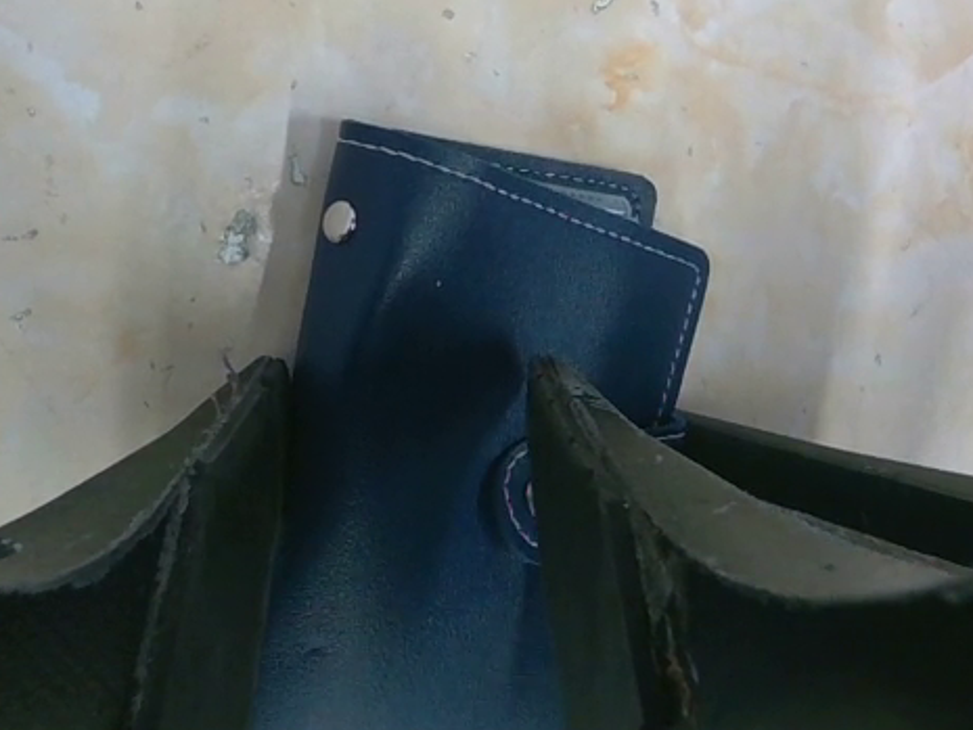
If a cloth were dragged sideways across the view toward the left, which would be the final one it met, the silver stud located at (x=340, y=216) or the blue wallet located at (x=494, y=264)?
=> the silver stud
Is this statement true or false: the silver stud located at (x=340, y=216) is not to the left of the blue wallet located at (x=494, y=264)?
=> false
